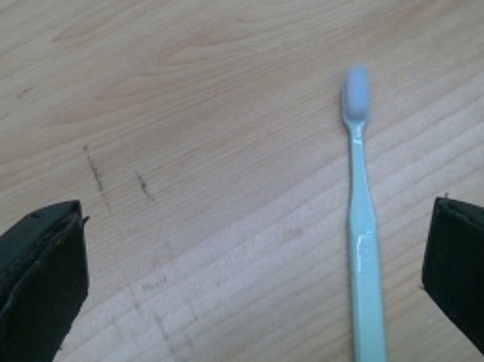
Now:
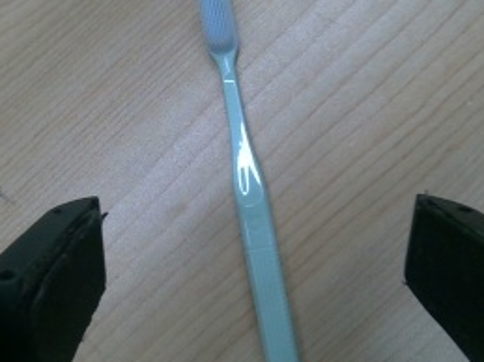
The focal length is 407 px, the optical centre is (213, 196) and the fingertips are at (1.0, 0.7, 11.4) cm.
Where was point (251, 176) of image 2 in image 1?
[367, 214]
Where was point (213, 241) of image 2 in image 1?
[321, 265]
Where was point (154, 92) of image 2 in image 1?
[293, 140]
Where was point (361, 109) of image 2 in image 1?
[461, 184]
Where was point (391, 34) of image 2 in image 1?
out of view
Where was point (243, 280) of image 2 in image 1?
[344, 305]
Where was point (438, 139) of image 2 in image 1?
out of view
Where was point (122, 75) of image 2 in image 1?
[270, 124]
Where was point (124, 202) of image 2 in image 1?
[250, 217]
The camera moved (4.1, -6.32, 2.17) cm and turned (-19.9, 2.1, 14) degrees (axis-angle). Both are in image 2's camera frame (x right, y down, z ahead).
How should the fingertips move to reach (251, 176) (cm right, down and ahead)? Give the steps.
In image 1: (367, 214)
Lens distortion: small
Corrected for the turn = (367, 214) rotated by (19.9, -2.1, -14) degrees = (341, 32)
Parallax in y = 32 − 176 = -144 px
Pixels from centre = 32 − 196 = -164 px
Depth = (focal length × move down − pixels from centre × move ahead) / parallax = (407 × (-6.32) − (-164) × 2.17) / (-144) = (-2572.24 − (-355.88)) / (-144) = -2216.36 / (-144) = 15.4 cm
Right of the camera = (x − centre x) × depth / focal length = (251 − 213) × 15.4 / 407 = 1.4 cm
Down from the camera = (y − centre y) × depth / focal length = (176 − 196) × 15.4 / 407 = -0.8 cm
Offset = (right, down, depth) − fingertips = (1.4, -0.8, 15.4) − (1.0, 0.7, 11.4) = (0.4, -1.5, 4.0) cm
Between the fingers? no
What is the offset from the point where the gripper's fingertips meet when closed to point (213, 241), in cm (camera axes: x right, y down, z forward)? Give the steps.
In image 1: (321, 265)
Lens distortion: small
Corrected for the turn = (321, 265) rotated by (19.9, -2.1, -14) degrees = (303, 97)
Parallax in y = 97 − 241 = -144 px
Pixels from centre = 97 − 196 = -99 px
Depth = (focal length × move down − pixels from centre × move ahead) / parallax = (407 × (-6.32) − (-99) × 2.17) / (-144) = (-2572.24 − (-214.83)) / (-144) = -2357.41 / (-144) = 16.4 cm
Right of the camera = (x − centre x) × depth / focal length = (213 − 213) × 16.4 / 407 = 0.0 cm
Down from the camera = (y − centre y) × depth / focal length = (241 − 196) × 16.4 / 407 = 1.8 cm
Offset = (right, down, depth) − fingertips = (0.0, 1.8, 16.4) − (1.0, 0.7, 11.4) = (-1.0, 1.1, 5.0) cm
Between the fingers? no
